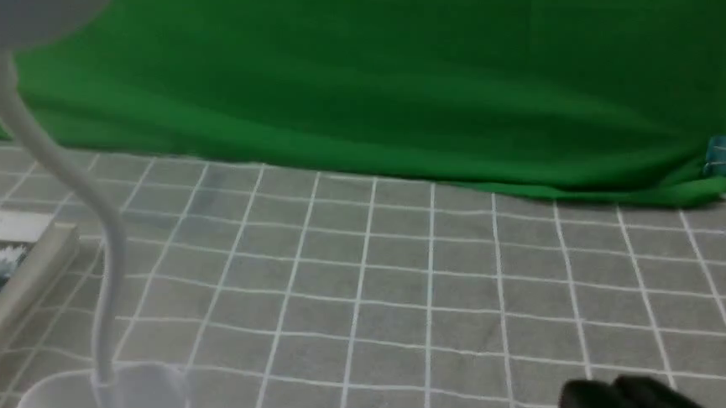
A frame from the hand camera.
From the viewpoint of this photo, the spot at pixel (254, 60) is 23.6 inches away.
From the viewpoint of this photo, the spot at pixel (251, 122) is 24.7 inches away.
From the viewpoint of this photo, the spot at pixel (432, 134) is 24.1 inches away.
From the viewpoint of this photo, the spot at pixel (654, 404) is 3.8 inches away.
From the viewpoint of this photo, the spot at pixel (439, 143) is 24.3 inches away.
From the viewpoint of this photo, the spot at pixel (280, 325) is 18.8 inches away.
